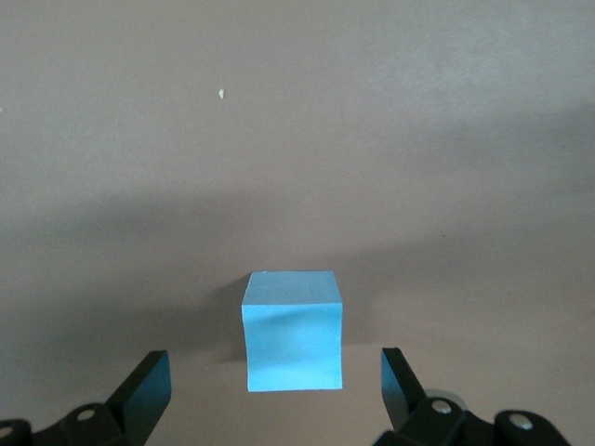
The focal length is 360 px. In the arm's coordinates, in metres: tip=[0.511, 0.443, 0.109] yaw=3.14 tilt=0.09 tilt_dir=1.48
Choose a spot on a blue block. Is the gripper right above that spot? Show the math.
Blue block: at (292, 330)
Going straight down, the gripper lands at: (280, 312)
Error right in the picture ≈ 0.007 m
Error up in the picture ≈ -0.012 m
Picture right, in the arm's axes = (cos(yaw), sin(yaw)) = (cos(3.14), sin(3.14)) = (-1.000, 0.002)
Picture up, in the arm's axes = (-sin(yaw), cos(yaw)) = (-0.002, -1.000)
Move = error right × picture right + error up × picture up = 0.007 × (-1.000, 0.002) + (-0.012) × (-0.002, -1.000) = (-0.007, 0.012) m
Target = tip + move = (0.511, 0.443) + (-0.007, 0.012) = (0.504, 0.455) m
Distance to move = √((-0.007)² + 0.012²) = 0.014 m
Lined up (within 0.02 m)? 0.014 < 0.02, so yes
